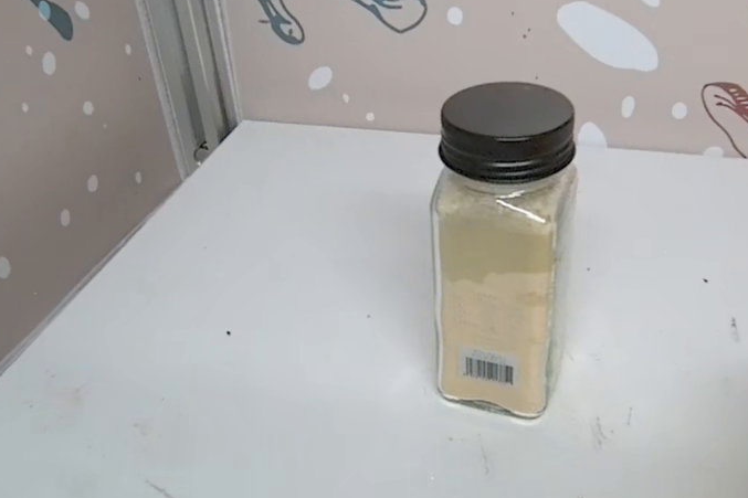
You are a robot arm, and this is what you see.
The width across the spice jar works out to 1.6 inches.
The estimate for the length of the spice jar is 4.2 inches.
